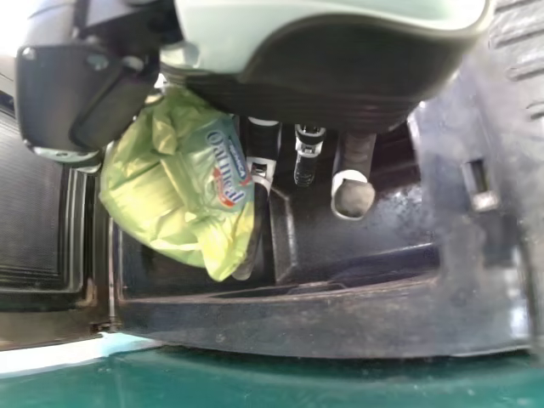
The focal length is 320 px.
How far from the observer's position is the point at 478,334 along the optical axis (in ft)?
0.394
